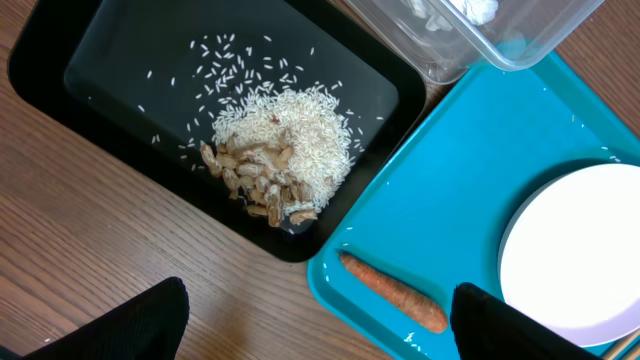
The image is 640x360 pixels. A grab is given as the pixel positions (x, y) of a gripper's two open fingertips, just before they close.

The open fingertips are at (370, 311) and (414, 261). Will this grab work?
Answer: Yes

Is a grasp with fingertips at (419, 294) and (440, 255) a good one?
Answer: No

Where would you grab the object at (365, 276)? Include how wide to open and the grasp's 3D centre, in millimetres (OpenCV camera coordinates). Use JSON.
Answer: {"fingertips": [[377, 302], [403, 269]], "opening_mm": 42, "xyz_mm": [68, 103, 318]}

